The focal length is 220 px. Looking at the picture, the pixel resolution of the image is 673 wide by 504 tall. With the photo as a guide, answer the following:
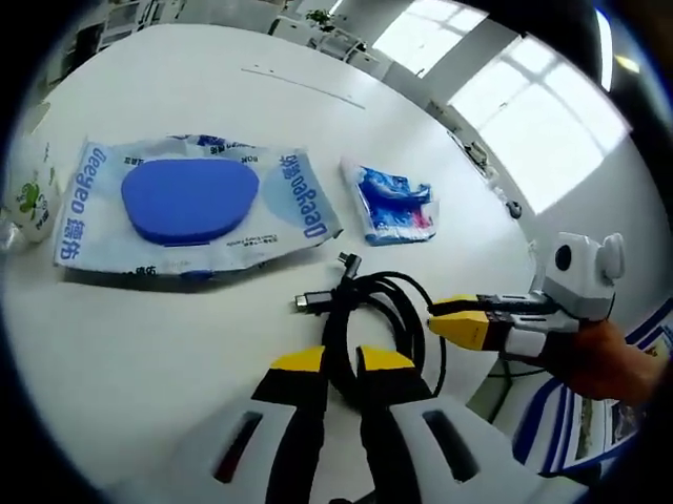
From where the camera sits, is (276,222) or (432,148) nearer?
(276,222)

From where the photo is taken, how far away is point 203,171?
0.432 ft

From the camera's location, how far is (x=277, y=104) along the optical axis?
252 millimetres

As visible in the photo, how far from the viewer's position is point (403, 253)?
23.2 centimetres

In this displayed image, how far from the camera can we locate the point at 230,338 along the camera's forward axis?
108 mm

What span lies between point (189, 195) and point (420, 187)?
0.25 m

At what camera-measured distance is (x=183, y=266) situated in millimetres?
99

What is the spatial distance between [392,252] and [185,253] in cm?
18.4

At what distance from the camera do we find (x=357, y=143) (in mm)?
307

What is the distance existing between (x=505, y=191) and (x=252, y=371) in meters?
2.61

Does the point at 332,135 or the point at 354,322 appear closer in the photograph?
the point at 354,322

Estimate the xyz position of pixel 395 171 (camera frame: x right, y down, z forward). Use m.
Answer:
(0.083, -0.124, 0.328)

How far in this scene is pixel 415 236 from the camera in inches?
10.09

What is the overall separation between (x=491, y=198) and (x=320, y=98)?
2.899 ft

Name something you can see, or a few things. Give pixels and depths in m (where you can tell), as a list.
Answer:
- blue tissue pack (394,205): 0.243 m
- white table (147,347)
- blue lid (189,205): 0.116 m
- coiled black cable (391,302)

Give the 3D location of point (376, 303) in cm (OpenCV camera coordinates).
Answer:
(2.6, 4.2, 17.0)

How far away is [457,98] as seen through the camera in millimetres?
2047
